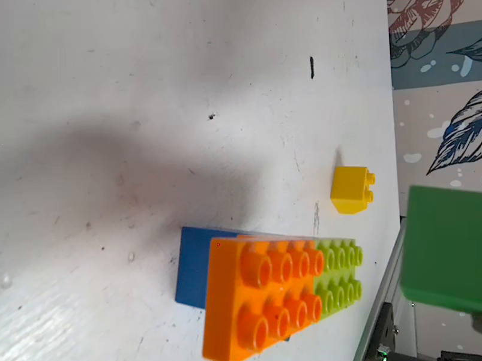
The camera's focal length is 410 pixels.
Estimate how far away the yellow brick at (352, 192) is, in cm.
36.0
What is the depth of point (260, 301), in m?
0.123
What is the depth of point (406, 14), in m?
0.644
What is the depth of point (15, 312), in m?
0.119
